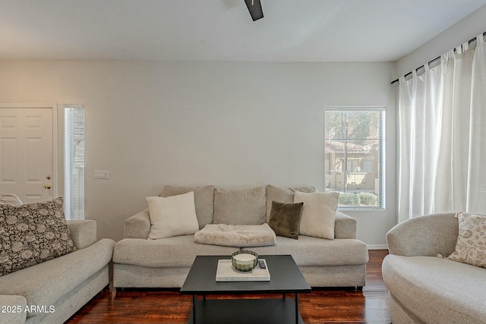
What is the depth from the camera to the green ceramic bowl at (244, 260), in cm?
188.3
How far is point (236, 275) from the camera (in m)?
1.794
